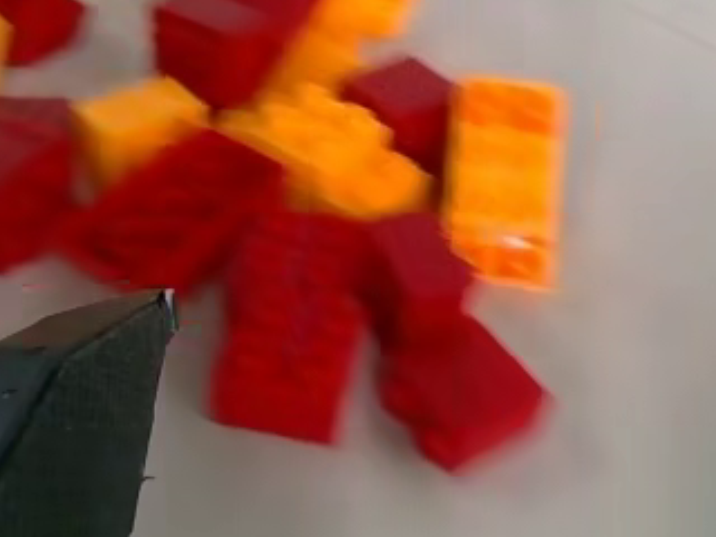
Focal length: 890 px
camera-nearest of point <222, 135> and point <99, 500> ... point <99, 500>
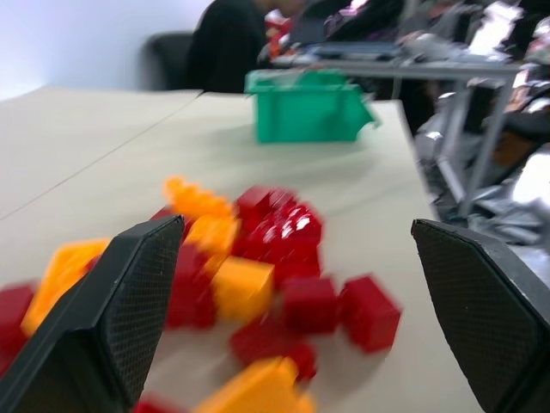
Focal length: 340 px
camera-nearest of point <106, 153> and point <517, 305> ... point <517, 305>
